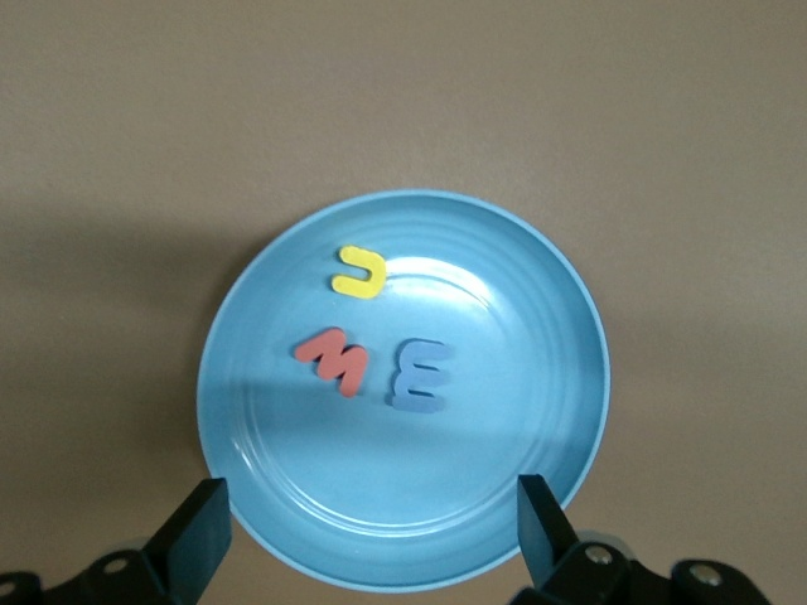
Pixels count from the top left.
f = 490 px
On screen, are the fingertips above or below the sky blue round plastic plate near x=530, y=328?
below
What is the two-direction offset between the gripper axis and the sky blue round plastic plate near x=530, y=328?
7.6 cm right, 3.7 cm up
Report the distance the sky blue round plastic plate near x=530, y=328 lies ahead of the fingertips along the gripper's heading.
9.3 cm
